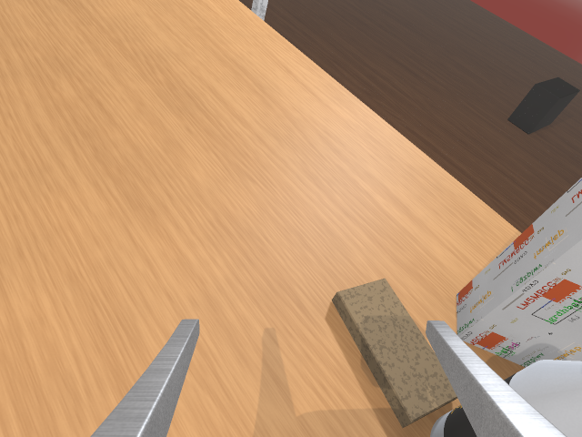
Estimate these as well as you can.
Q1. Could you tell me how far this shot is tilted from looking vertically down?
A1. ~46°

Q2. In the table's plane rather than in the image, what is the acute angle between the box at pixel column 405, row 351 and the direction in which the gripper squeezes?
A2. ~65°

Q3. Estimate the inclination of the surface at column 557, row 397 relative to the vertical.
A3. ~25°

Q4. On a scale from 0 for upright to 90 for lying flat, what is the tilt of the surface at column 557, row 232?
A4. ~0°

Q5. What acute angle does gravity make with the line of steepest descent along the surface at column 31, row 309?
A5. ~90°

